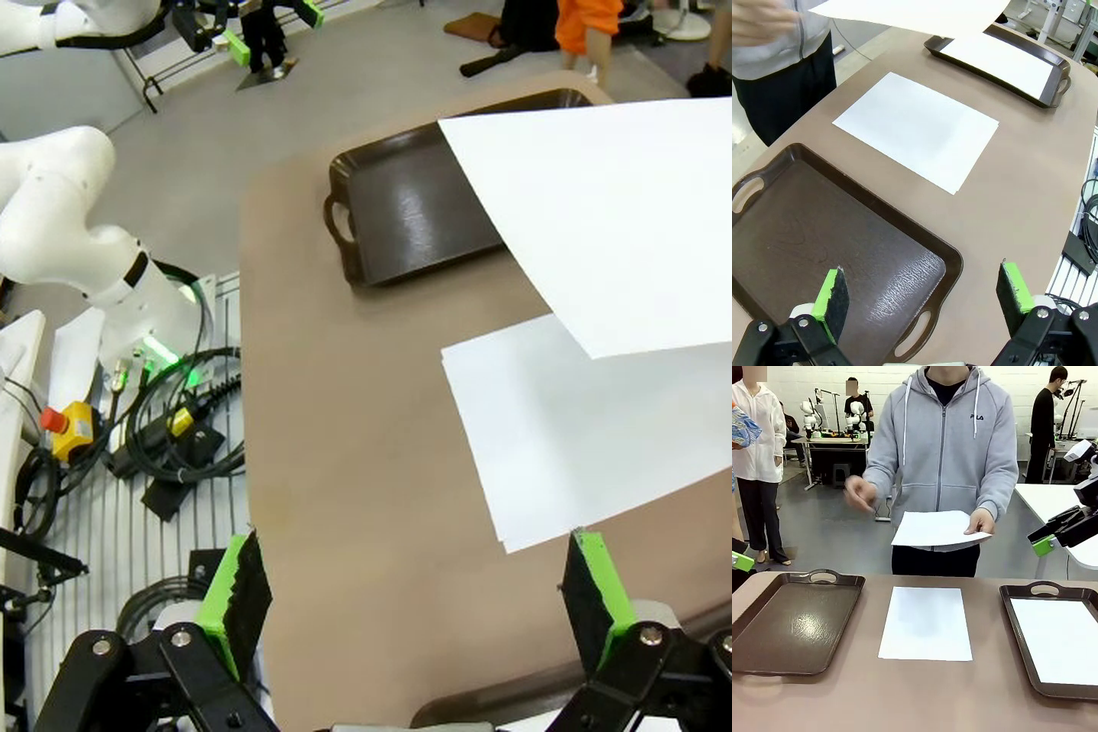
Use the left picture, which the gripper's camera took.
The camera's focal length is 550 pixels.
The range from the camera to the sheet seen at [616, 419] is 45.6 cm.
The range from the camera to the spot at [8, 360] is 98.3 cm.
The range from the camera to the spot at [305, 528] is 50.0 cm.
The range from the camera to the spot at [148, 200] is 277.5 cm.
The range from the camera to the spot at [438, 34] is 283.1 cm.
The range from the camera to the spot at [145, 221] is 265.2 cm.
